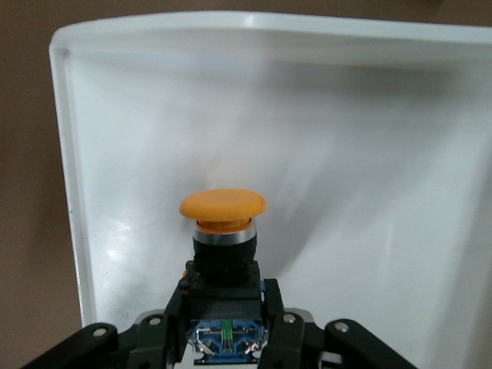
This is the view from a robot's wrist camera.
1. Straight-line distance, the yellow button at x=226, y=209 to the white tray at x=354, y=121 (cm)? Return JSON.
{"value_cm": 9.7}
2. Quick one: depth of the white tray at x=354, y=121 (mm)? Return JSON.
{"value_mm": 175}
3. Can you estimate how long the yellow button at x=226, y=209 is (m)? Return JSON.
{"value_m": 0.041}
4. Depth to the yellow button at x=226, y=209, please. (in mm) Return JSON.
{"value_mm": 134}
